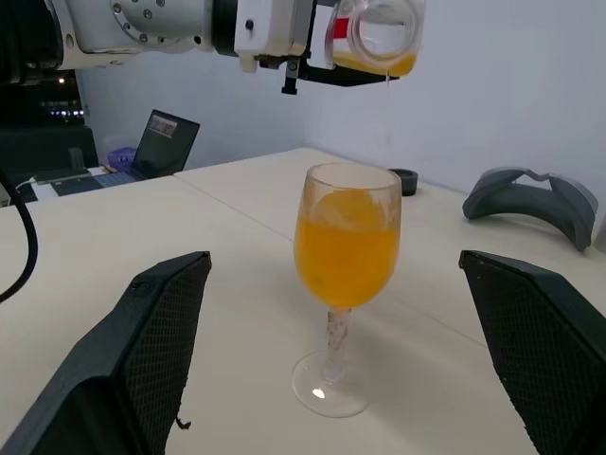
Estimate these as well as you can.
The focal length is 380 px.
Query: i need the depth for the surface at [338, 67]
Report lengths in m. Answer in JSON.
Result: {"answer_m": 0.267}
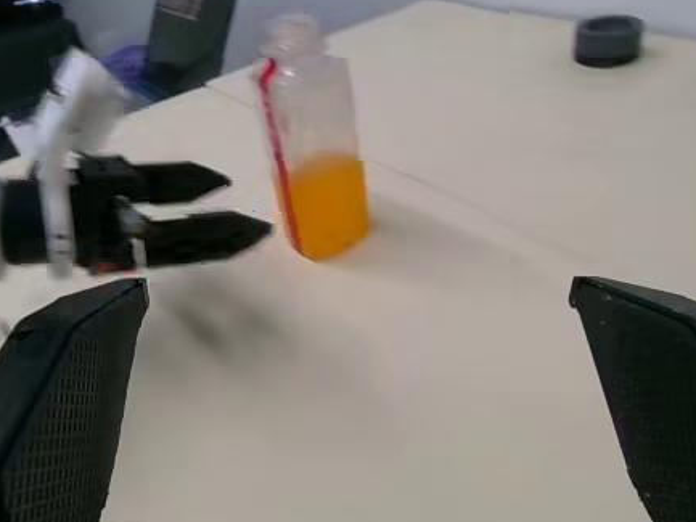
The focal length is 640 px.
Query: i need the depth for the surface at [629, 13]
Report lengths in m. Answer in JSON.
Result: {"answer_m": 0.656}
